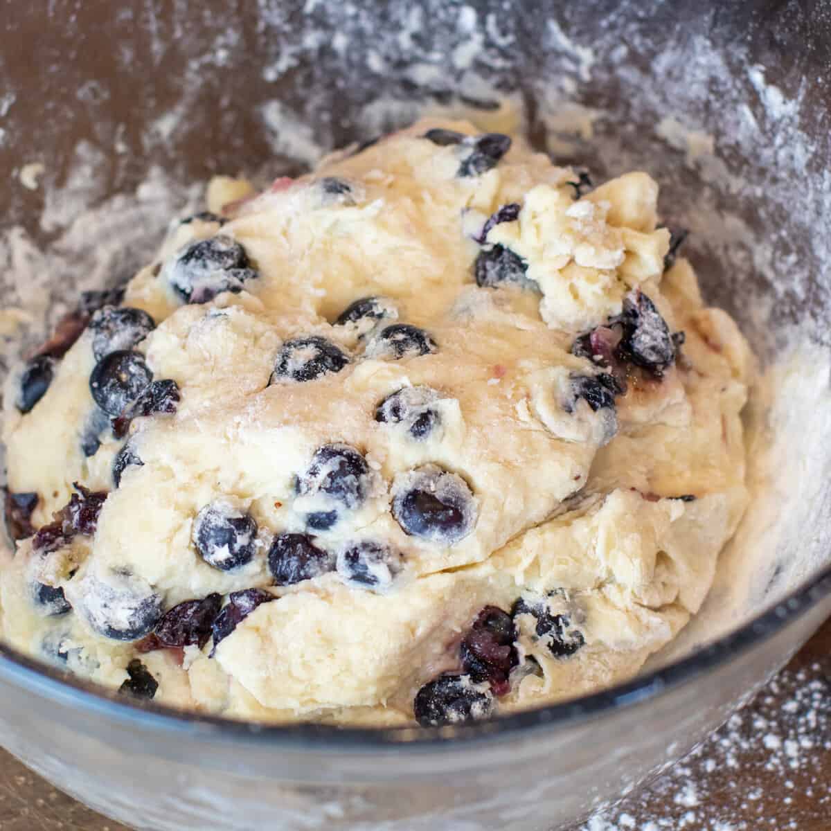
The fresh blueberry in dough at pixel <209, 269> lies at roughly 0.25 metres from the camera.
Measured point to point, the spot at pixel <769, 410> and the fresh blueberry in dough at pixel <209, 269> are 0.10 metres apart.
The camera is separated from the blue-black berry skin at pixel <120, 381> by 0.24 metres.
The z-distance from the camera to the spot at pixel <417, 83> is 0.30 metres.
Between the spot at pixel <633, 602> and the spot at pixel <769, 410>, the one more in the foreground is the spot at pixel <633, 602>.
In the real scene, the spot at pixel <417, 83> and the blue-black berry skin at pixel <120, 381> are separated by 0.10 metres, point to point.
